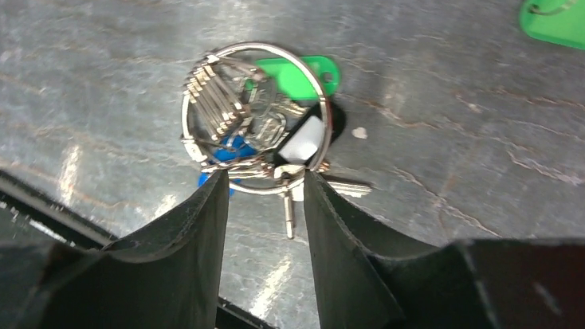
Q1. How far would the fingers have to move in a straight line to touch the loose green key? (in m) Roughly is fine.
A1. 0.14 metres.

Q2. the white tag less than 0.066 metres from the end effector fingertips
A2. Yes.

